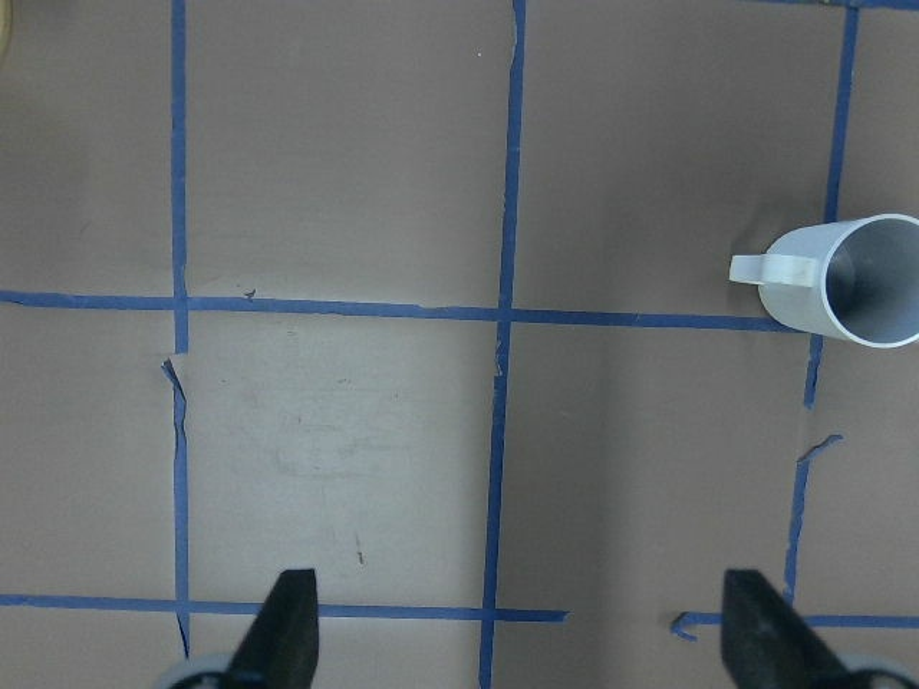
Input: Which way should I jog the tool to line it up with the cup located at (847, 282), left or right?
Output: Right
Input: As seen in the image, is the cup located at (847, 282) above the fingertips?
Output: Yes
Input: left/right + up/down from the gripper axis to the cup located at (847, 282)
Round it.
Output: Right: 27 cm; up: 7 cm
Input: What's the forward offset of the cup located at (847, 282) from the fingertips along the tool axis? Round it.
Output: 35 cm
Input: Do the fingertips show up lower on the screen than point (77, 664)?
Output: No
